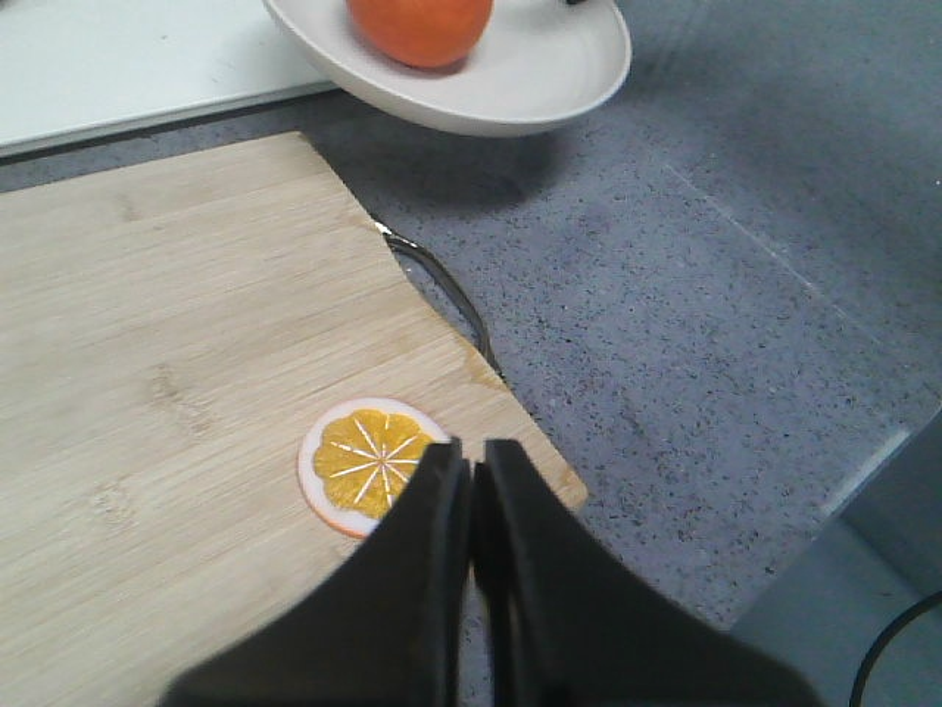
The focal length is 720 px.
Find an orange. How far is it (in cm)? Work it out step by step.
Location: (423, 33)
Opposite edges: (361, 33), (482, 33)
Apparent span = 482 − 361 = 121 px
Actual span ≈ 6.3 cm
Distance from the camera = focal length × actual span ÷ apparent span = 720 × 6.3 ÷ 121 = 37.5 cm
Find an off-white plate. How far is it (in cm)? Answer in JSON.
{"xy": [548, 59], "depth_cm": 41.6}
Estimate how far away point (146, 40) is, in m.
0.420
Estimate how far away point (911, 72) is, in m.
0.650
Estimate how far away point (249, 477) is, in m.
0.257
